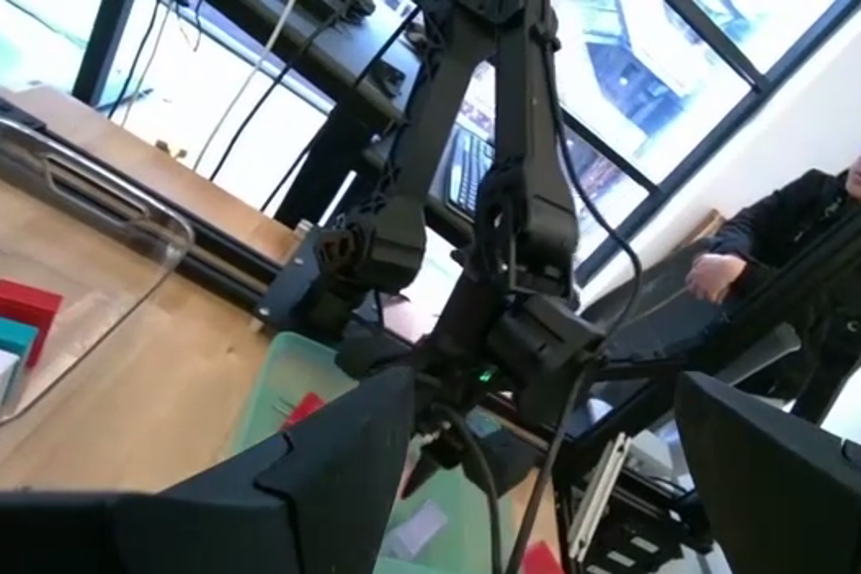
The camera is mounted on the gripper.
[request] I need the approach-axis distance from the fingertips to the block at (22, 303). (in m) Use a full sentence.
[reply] The gripper's remaining advance to be level with the block at (22, 303) is 0.220 m.
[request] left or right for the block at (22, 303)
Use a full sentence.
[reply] Measured against the claw, the block at (22, 303) lies left.
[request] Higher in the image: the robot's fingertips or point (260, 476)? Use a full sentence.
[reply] In the image, the robot's fingertips appear higher than point (260, 476).
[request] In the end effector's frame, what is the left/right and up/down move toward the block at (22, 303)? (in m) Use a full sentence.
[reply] The sideways and vertical offset from the gripper's axis to the block at (22, 303) is 0.317 m to the left and 0.063 m down.
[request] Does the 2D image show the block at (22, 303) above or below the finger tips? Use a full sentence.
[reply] The block at (22, 303) appears above the finger tips in the 2D image.
